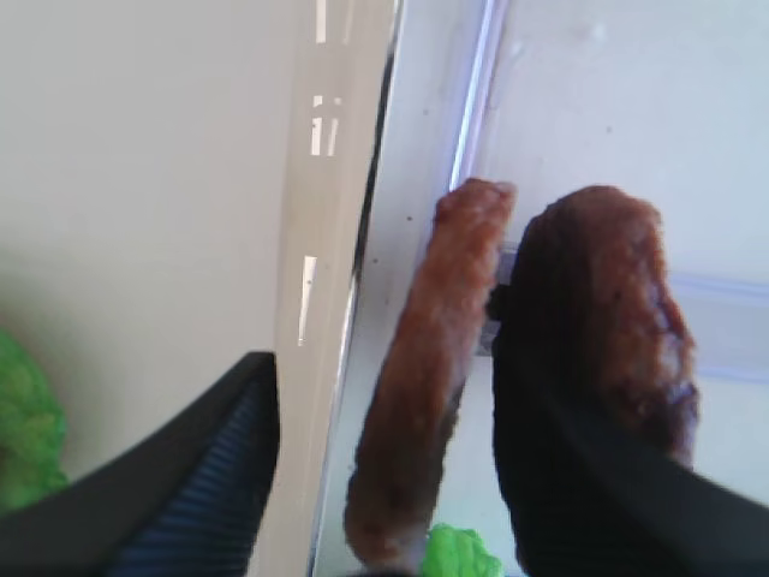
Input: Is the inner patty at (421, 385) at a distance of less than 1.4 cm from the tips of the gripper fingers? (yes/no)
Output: No.
